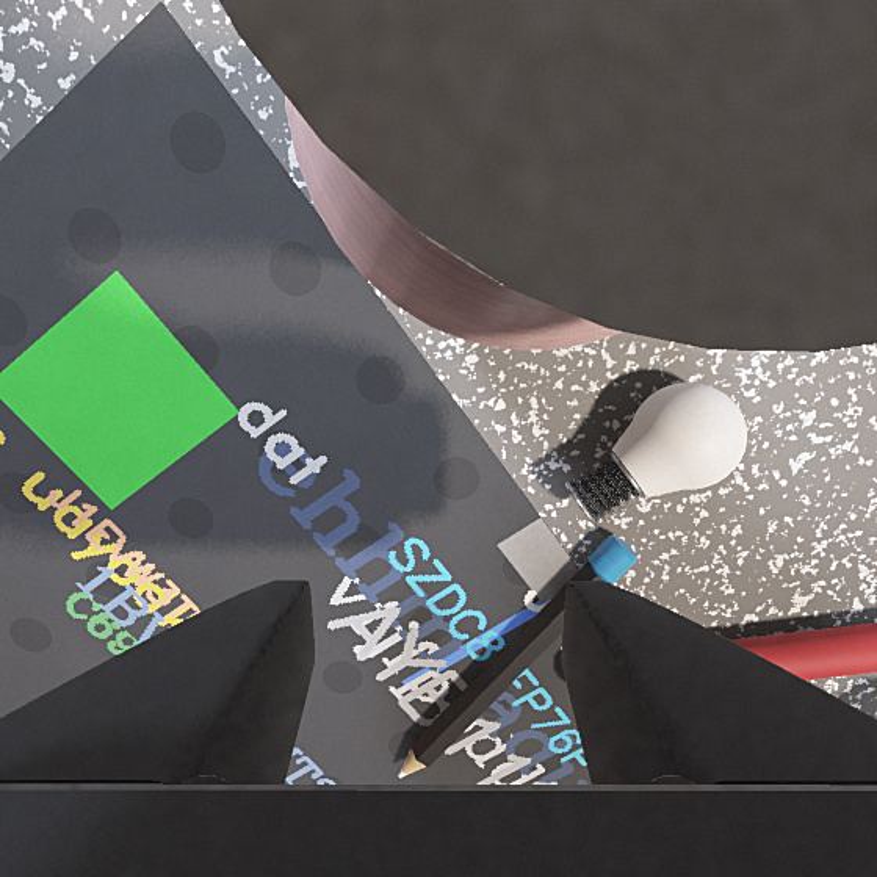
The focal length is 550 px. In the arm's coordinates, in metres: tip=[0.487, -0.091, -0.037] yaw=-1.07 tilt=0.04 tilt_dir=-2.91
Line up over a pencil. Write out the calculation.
Pencil: pixel (514, 658)
Where the gripper would land: (440, 490)
Gap right in the picture ≈ 0.021 m
Gap up in the picture ≈ -0.048 m
Picture right, in the arm's axes = (cos(yaw), sin(yaw)) = (cos(-1.07), sin(-1.07)) = (0.480, -0.877)
Picture up, in the arm's axes = (-sin(yaw), cos(yaw)) = (0.877, 0.480)
Move = gap right × picture right + gap up × picture up = 0.021 × (0.480, -0.877) + (-0.048) × (0.877, 0.480) = (-0.032, -0.041) m
New position = tip + move = (0.487, -0.091) + (-0.032, -0.041) = (0.455, -0.132) m
Length of the move = √((-0.032)² + (-0.041)²) = 0.052 m
Already lined up (within 0.02 m)? 0.052 ≥ 0.02, so no
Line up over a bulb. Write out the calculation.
Bulb: pixel (666, 450)
Where the gripper would land: (440, 490)
Gap right in the picture ≈ 0.050 m
Gap up in the picture ≈ 0.020 m
Picture right, in the arm's axes = (cos(yaw), sin(yaw)) = (cos(-1.07), sin(-1.07)) = (0.480, -0.877)
Picture up, in the arm's axes = (-sin(yaw), cos(yaw)) = (0.877, 0.480)
Move = gap right × picture right + gap up × picture up = 0.050 × (0.480, -0.877) + 0.020 × (0.877, 0.480) = (0.042, -0.034) m
New position = tip + move = (0.487, -0.091) + (0.042, -0.034) = (0.529, -0.125) m
Length of the move = √(0.042² + (-0.034)²) = 0.054 m
Already lined up (within 0.02 m)? 0.054 ≥ 0.02, so no
